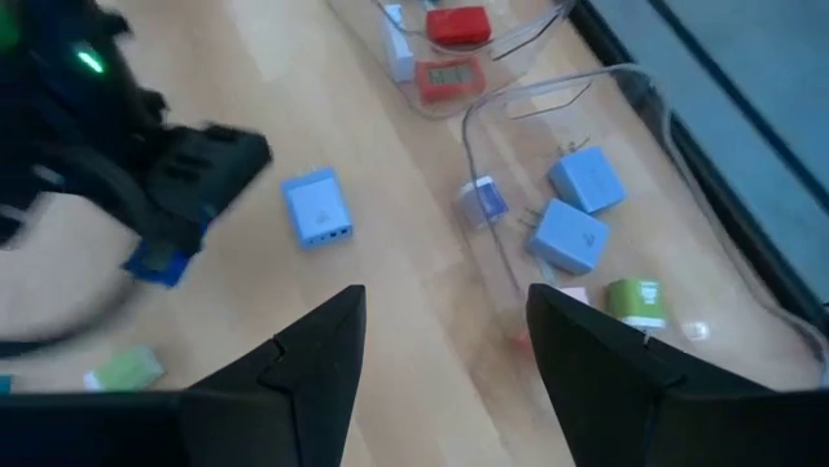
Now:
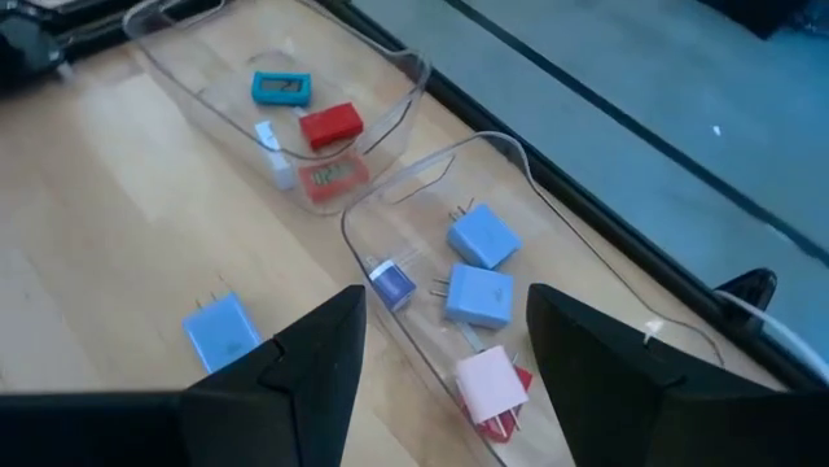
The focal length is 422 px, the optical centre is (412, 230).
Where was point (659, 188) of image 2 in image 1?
[764, 194]
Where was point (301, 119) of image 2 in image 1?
[429, 13]
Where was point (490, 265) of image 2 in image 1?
[589, 209]
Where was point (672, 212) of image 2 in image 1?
[769, 222]
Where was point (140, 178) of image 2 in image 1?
[263, 37]
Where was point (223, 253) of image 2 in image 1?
[328, 129]
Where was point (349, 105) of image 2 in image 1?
[481, 9]
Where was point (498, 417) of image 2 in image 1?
hidden
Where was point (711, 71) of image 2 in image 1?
out of view
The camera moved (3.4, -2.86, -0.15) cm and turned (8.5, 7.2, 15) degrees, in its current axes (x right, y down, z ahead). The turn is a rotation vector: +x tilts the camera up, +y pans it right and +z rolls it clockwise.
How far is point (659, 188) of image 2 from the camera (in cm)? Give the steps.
Match in image 1: (764, 194)
Lens distortion: small
With the camera's turn undone = (764, 194) rotated by (-8.5, -7.2, -15) degrees = (667, 182)
Disparity in x = 667 - 659 = 8 px, too small to triangulate
Depth ≈ 162.3 cm
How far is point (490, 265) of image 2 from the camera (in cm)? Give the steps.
Match in image 1: (589, 209)
Lens distortion: small
With the camera's turn undone = (589, 209) rotated by (-8.5, -7.2, -15) degrees = (527, 234)
Disparity in x = 527 - 490 = 37 px
Pixels from centre = 527 - 412 = 115 px
Depth = (focal length × move right - pixels from centre × move ahead) / disparity = (422 × 3.4 - 115 × (-0.15)) / 37 = (1434.8 - (-17.25)) / 37 = 1452.05 / 37 = 39.2 cm
